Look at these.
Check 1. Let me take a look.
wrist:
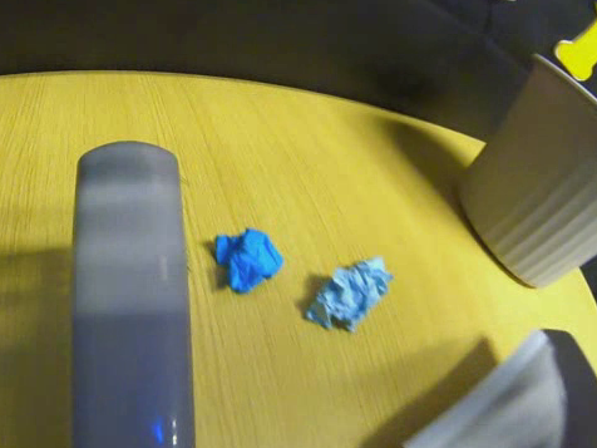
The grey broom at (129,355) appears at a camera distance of 9.1 cm.
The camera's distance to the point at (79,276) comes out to 10.0 cm.
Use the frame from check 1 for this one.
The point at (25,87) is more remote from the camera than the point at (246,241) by 7.8 cm.
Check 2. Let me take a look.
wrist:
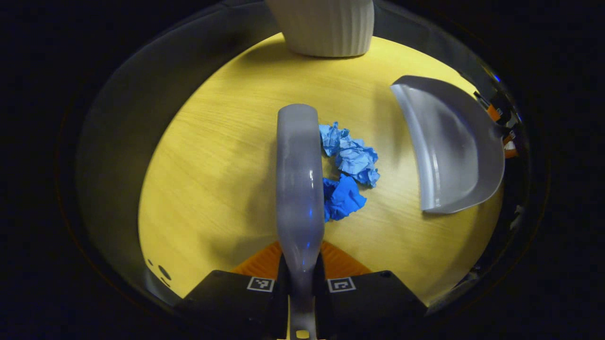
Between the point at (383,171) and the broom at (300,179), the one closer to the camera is the broom at (300,179).
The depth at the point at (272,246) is 11.7 cm.
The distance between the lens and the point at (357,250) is 13.5 cm.
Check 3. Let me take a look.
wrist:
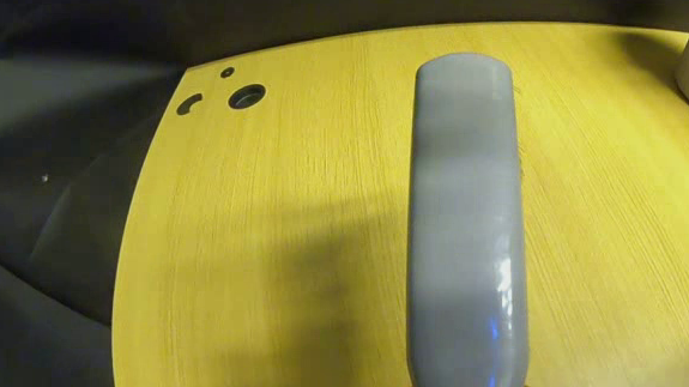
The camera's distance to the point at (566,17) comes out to 49.7 cm.
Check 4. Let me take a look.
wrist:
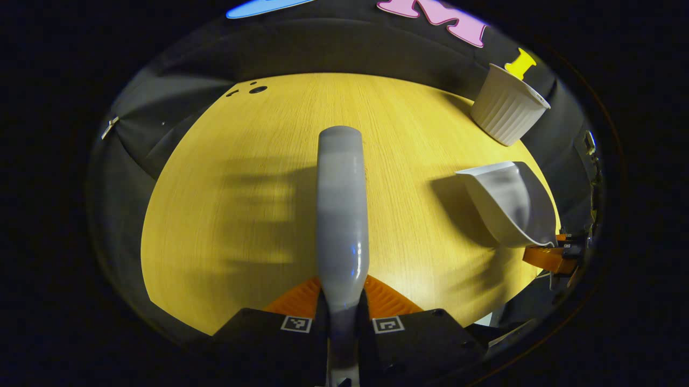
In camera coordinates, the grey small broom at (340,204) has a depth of 11.0 cm.
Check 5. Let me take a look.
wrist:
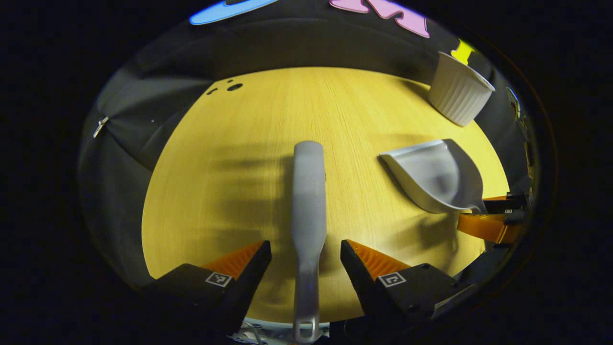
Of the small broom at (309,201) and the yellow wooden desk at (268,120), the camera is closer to the small broom.
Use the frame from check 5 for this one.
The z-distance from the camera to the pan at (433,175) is 19.8 cm.
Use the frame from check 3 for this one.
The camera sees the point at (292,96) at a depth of 48.3 cm.
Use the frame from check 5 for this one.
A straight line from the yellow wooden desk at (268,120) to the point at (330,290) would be 33.3 cm long.
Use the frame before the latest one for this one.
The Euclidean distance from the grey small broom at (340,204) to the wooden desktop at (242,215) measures 14.1 cm.
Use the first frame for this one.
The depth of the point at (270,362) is 22.1 cm.
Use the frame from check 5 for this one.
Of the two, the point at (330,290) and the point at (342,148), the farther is the point at (342,148).
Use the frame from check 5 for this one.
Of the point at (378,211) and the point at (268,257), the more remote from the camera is the point at (378,211).
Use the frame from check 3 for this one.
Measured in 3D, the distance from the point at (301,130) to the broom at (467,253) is 35.8 cm.
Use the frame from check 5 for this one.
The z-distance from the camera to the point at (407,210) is 18.1 cm.
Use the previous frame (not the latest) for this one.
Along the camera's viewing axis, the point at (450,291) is 14.9 cm out.
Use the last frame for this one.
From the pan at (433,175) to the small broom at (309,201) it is 22.8 cm.
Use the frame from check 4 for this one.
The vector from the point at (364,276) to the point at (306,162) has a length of 17.8 cm.
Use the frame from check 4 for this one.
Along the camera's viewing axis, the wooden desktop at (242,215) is 18.1 cm out.
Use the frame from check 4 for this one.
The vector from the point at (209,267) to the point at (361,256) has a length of 18.7 cm.
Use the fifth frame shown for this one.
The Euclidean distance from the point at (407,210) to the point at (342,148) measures 14.8 cm.
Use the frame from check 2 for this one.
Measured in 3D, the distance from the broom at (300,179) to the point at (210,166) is 13.6 cm.
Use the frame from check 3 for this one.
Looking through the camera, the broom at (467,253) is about 10.3 cm away.
